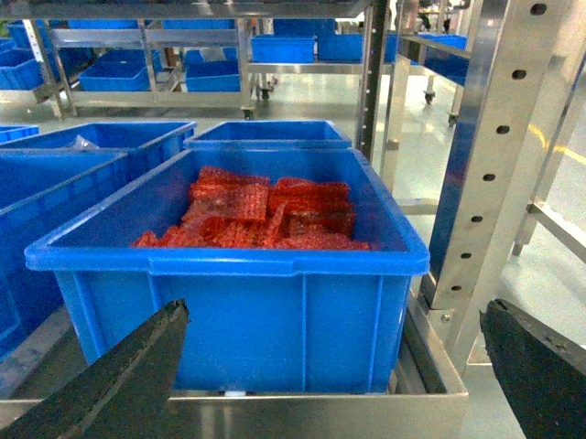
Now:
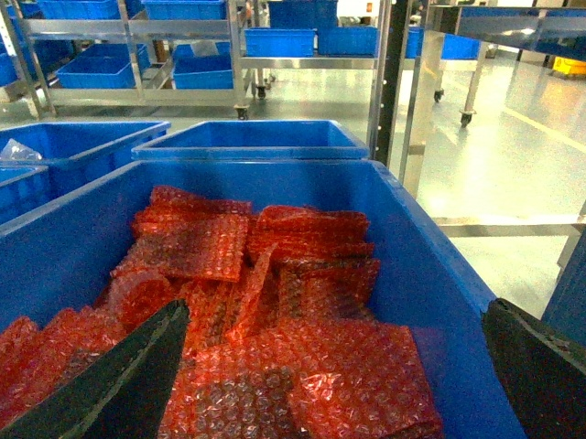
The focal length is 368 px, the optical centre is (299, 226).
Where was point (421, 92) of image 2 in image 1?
[395, 100]
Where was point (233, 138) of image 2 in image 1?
[247, 135]
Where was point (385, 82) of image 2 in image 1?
[367, 91]
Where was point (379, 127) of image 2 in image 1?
[364, 126]
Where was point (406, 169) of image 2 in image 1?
[384, 161]
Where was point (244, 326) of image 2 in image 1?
[271, 240]
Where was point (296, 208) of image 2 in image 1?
[300, 179]
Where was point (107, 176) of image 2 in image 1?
[172, 159]
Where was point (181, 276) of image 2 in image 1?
[228, 218]
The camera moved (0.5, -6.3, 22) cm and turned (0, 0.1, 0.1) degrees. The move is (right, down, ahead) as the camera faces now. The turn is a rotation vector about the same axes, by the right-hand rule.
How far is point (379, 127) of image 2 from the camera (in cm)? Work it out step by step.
Match in image 1: (364, 126)
Lens distortion: small
Without the rotation = (364, 126) rotated by (0, -0.1, -0.1) degrees = (363, 126)
Disparity in x = 363 − 379 = -16 px
Pixels from centre = 363 − 299 = 64 px
Depth = (focal length × move right − pixels from centre × move ahead) ÷ disparity = (368 × 0.5 − 64 × 22) ÷ (-16) = (184 − 1408) ÷ (-16) = -1224 ÷ (-16) = 76.5 cm
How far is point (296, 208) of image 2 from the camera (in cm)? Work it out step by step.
Match in image 1: (300, 179)
Lens distortion: small
Without the rotation = (300, 179) rotated by (0, -0.1, -0.1) degrees = (299, 179)
Disparity in y = 179 − 208 = -29 px
Pixels from centre = 179 − 226 = -47 px
Depth = (focal length × move down − pixels from centre × move ahead) ÷ disparity = (368 × (-6.3) − (-47) × 22) ÷ (-29) = (-2318.4 − (-1034)) ÷ (-29) = -1284.4 ÷ (-29) = 44.3 cm
